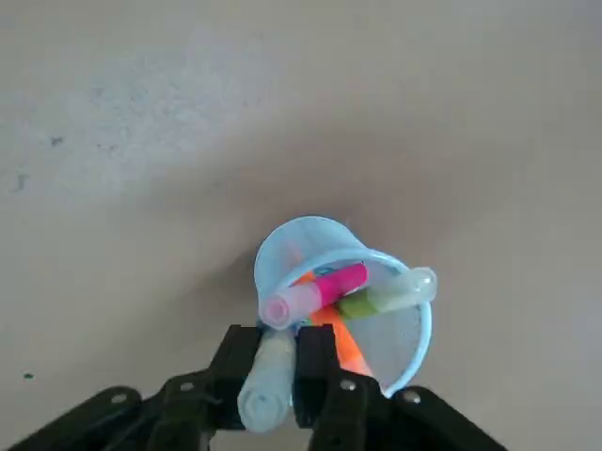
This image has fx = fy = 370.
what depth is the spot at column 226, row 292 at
Its depth is about 25.9 centimeters.

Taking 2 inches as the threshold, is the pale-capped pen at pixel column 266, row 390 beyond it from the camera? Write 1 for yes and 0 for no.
1

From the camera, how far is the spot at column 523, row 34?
About 25.5 centimeters.

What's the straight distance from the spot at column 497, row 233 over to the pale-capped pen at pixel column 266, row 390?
Roughly 25.5 centimeters in a straight line.

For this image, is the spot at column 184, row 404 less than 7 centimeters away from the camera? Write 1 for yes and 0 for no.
0

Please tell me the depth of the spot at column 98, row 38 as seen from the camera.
I'd estimate 20.8 centimeters.

